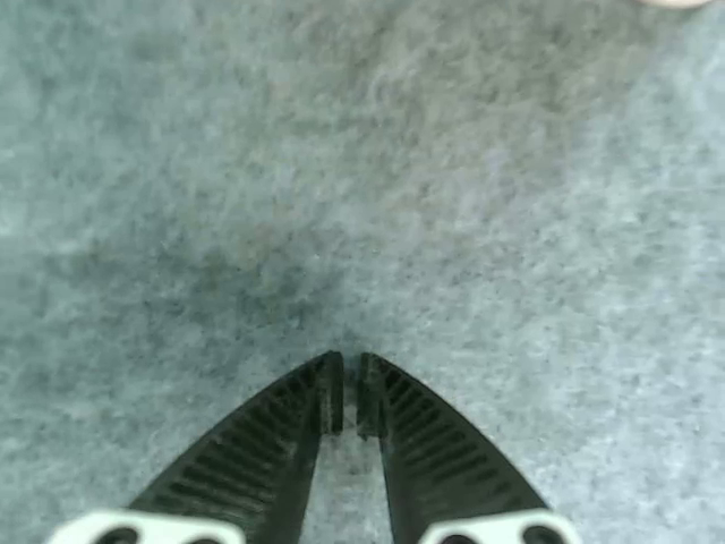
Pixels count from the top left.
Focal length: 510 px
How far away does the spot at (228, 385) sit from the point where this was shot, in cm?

15.0

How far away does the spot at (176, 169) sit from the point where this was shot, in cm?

14.5

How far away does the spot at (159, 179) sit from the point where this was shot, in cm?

14.6

